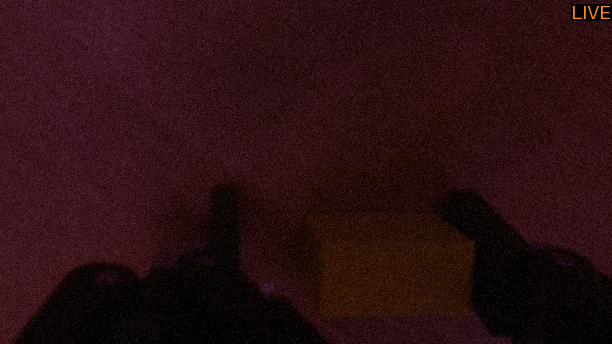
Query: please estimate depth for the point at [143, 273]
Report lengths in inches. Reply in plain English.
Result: The point at [143, 273] lies at roughly 6.5 inches from the camera.
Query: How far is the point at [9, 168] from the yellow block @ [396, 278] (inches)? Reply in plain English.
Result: Between the point at [9, 168] and the yellow block @ [396, 278], the distance is 4.1 inches.
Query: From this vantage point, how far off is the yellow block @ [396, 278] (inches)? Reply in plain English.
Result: The estimated depth of the yellow block @ [396, 278] from the camera is 5.9 inches.
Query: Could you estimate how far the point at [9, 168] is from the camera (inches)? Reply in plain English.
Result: The point at [9, 168] lies at roughly 6.1 inches from the camera.
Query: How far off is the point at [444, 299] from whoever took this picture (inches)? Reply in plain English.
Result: The point at [444, 299] sits 6.0 inches from the camera.
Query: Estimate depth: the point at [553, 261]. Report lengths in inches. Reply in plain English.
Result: The point at [553, 261] sits 5.0 inches from the camera.
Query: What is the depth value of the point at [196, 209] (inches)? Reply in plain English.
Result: In this image, the depth of the point at [196, 209] is roughly 6.5 inches.
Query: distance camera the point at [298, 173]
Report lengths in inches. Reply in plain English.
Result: The point at [298, 173] has a depth from the camera of 6.6 inches.
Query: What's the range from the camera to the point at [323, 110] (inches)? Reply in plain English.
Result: The image puts the point at [323, 110] at a depth of 6.5 inches.
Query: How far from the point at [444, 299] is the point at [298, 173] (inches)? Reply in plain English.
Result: Taking depth into account, the point at [298, 173] and the point at [444, 299] are 1.9 inches apart.
